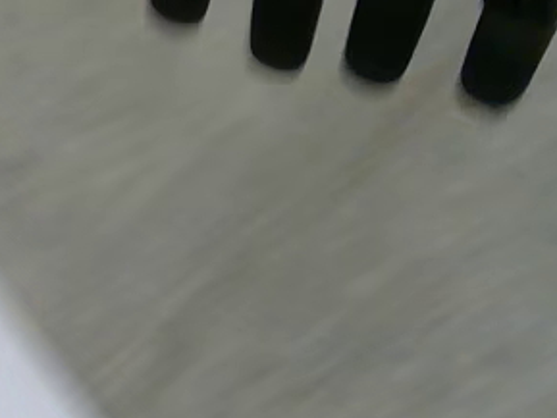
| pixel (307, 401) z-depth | 60 centimetres |
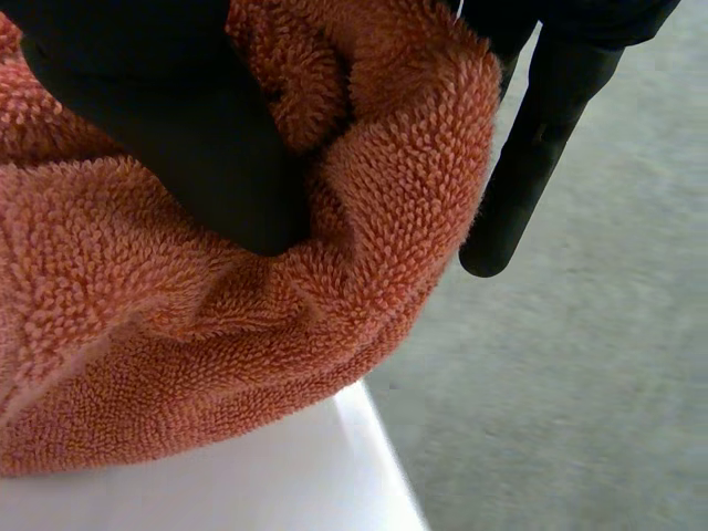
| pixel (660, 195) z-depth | 58 centimetres |
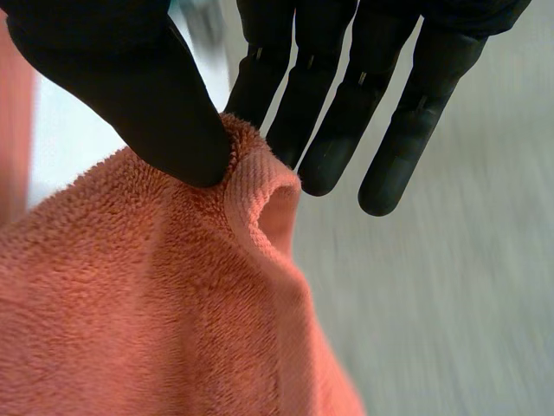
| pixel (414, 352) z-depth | 51 centimetres |
